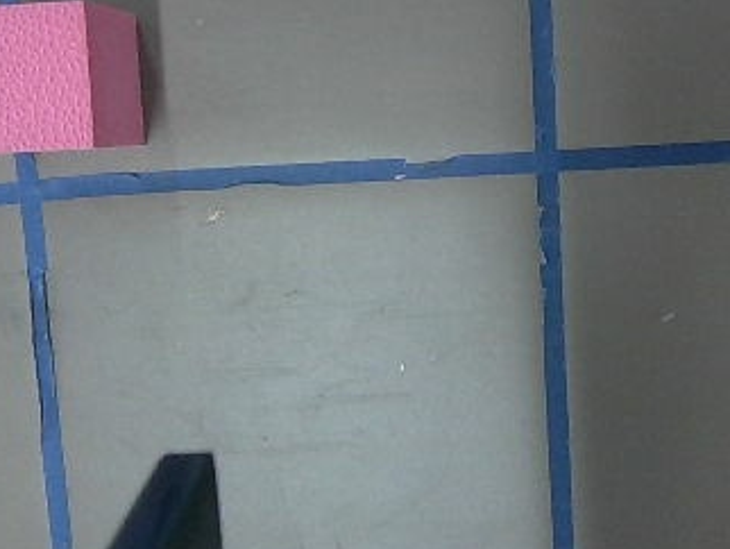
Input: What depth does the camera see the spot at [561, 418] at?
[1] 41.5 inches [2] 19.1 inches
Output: 2
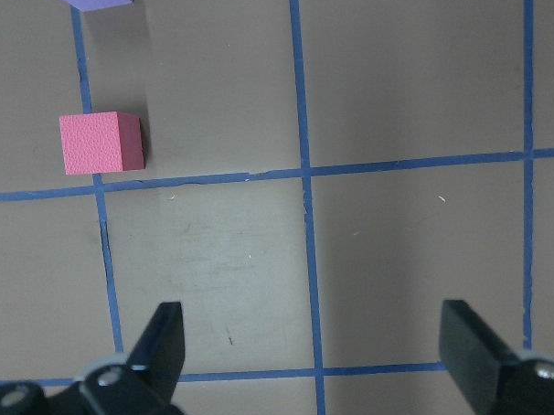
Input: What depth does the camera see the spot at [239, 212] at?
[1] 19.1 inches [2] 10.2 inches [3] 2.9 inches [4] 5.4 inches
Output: 1
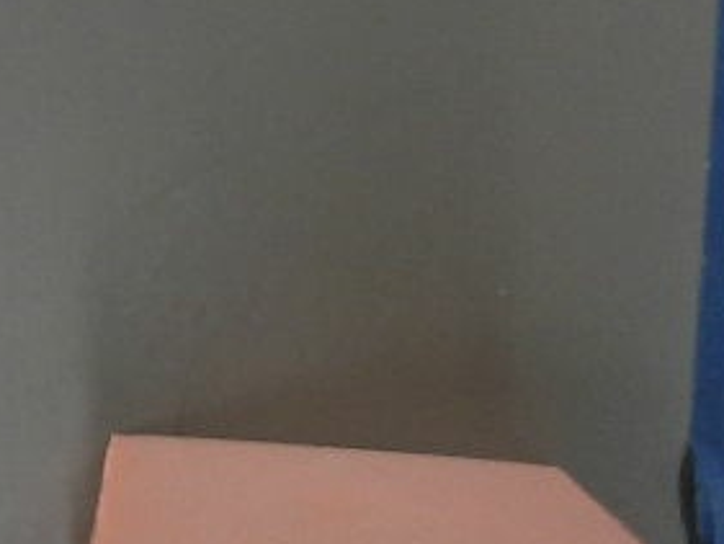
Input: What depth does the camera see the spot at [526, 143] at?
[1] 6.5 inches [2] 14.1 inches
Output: 1
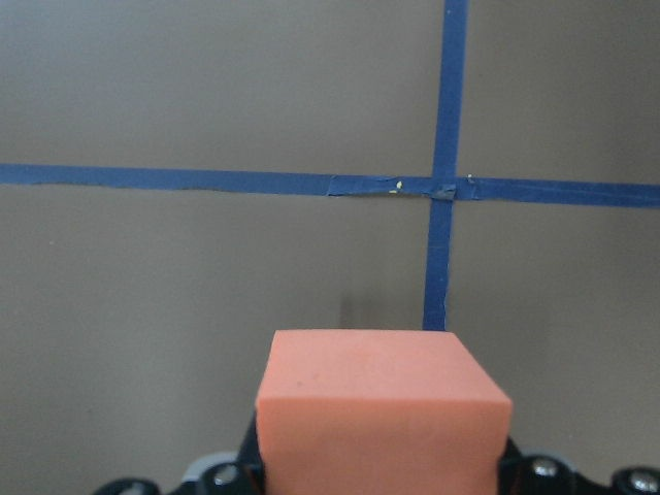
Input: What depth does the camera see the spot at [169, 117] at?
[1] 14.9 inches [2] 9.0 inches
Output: 2
